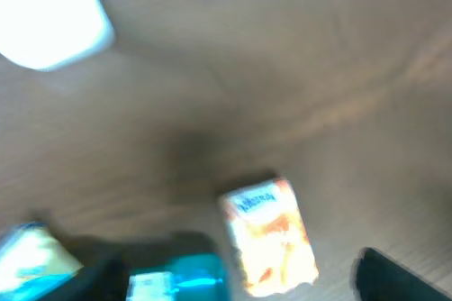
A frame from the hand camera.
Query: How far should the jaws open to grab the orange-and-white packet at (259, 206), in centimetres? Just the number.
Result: 4.9
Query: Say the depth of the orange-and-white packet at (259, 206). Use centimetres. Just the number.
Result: 21.3
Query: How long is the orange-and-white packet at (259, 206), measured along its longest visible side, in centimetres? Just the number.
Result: 7.7
